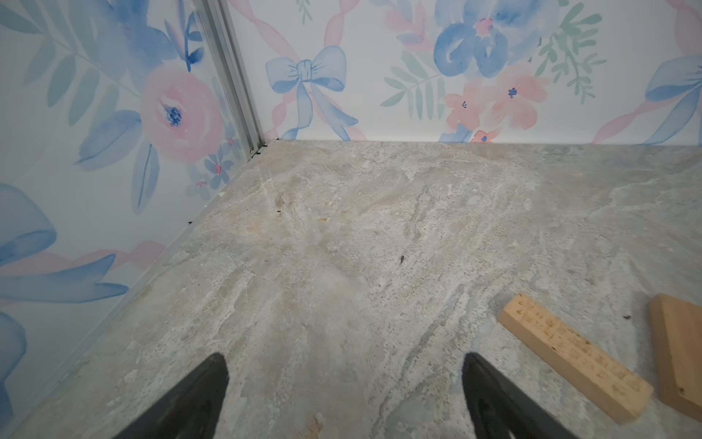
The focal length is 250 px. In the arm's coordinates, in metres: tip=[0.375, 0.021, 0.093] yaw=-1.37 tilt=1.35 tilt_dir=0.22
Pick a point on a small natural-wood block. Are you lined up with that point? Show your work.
Small natural-wood block: pixel (618, 390)
Spot straight below the gripper: (357, 426)
Gap right in the image ≈ 0.149 m
Gap up in the image ≈ 0.009 m
Image right, in the arm's axes = (cos(yaw), sin(yaw)) = (cos(-1.37), sin(-1.37)) = (0.199, -0.980)
Image up, in the arm's axes = (-sin(yaw), cos(yaw)) = (0.980, 0.199)
Move = gap right × image right + gap up × image up = 0.149 × (0.199, -0.980) + 0.009 × (0.980, 0.199) = (0.038, -0.144) m
New position = tip + move = (0.375, 0.021) + (0.038, -0.144) = (0.413, -0.123) m
Length of the move = √(0.038² + (-0.144)²) = 0.149 m
Lined up (within 0.02 m)? 0.149 ≥ 0.02, so no
